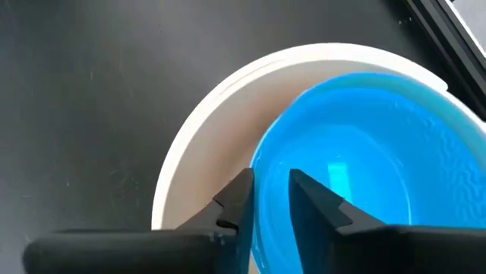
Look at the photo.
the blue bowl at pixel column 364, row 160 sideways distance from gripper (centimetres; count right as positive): 5.4
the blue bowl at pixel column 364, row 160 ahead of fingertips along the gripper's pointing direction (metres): 0.023
